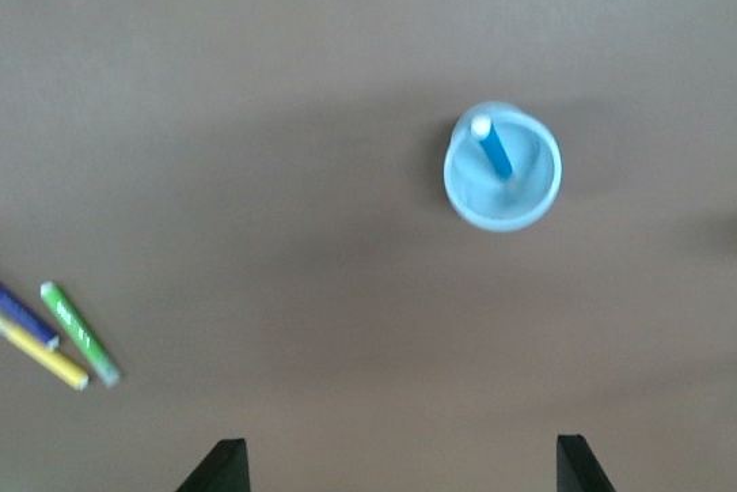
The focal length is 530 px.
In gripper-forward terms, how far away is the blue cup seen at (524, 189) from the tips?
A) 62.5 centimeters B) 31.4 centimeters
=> B) 31.4 centimeters
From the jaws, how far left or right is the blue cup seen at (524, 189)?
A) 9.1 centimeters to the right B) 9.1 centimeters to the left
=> A) 9.1 centimeters to the right
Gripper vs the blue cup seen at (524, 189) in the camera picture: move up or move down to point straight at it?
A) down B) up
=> B) up
